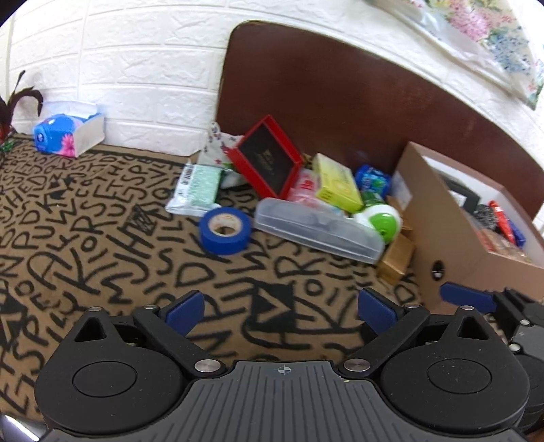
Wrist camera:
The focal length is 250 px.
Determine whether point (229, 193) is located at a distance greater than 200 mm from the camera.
Yes
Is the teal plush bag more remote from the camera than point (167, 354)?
I don't see any teal plush bag in this image.
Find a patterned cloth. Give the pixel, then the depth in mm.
(85, 238), 226 mm
